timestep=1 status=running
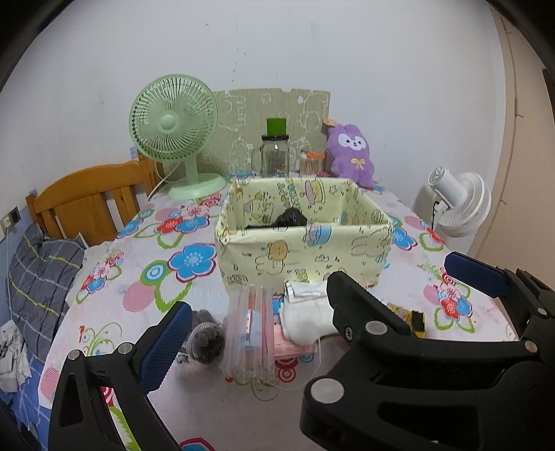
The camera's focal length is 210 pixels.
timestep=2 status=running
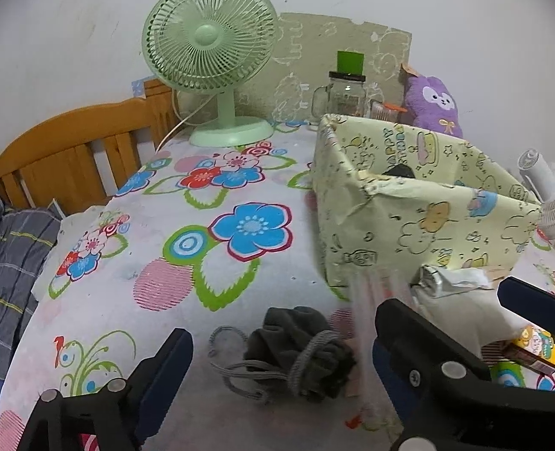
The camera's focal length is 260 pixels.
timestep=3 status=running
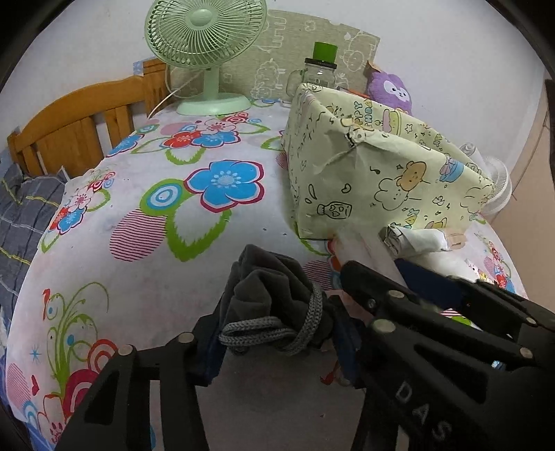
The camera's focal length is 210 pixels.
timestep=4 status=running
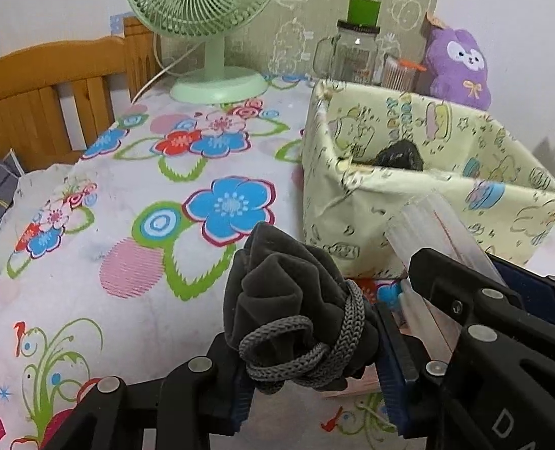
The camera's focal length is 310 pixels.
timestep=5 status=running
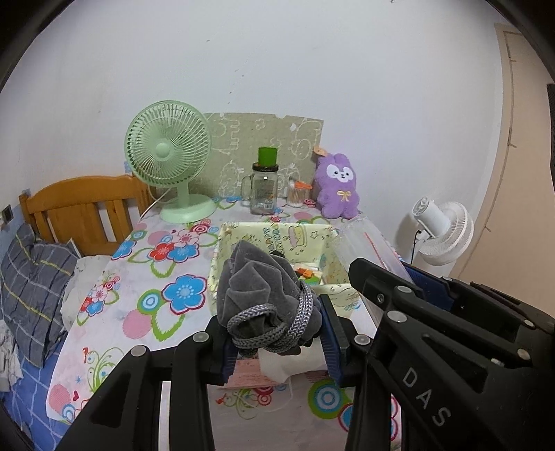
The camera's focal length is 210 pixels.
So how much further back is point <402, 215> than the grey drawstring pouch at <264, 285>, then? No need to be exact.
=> 76 cm.
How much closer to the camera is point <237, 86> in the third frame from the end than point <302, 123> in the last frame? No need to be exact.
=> 14 cm.
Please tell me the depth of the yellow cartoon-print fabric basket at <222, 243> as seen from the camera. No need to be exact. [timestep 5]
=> 32 cm.
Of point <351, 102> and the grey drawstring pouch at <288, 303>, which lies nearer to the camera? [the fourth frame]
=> The grey drawstring pouch at <288, 303>.
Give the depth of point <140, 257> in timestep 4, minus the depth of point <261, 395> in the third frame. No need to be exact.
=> 14 cm.
